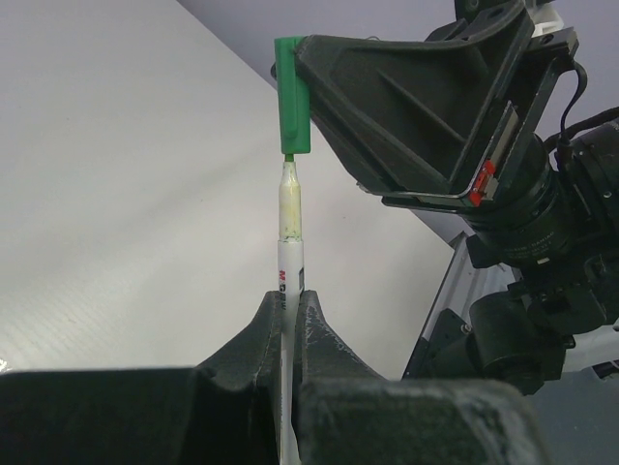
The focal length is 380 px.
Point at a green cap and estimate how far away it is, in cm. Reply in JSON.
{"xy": [293, 92], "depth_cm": 13.0}
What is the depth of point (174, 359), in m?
0.310
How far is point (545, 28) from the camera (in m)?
0.194
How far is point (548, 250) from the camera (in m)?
0.227
